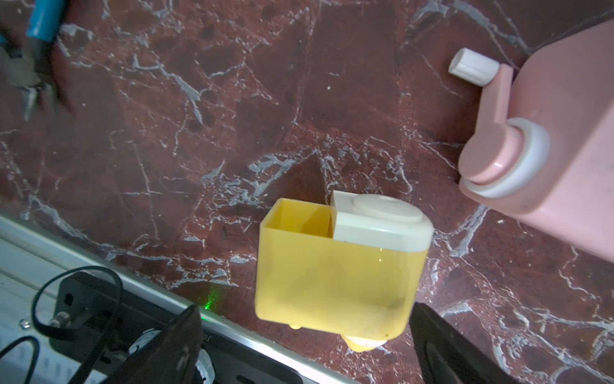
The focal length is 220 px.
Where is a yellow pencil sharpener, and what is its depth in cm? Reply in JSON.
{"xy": [342, 256], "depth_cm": 9.7}
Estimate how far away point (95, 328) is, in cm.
17.0
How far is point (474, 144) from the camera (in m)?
0.107
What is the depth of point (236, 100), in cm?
13.2
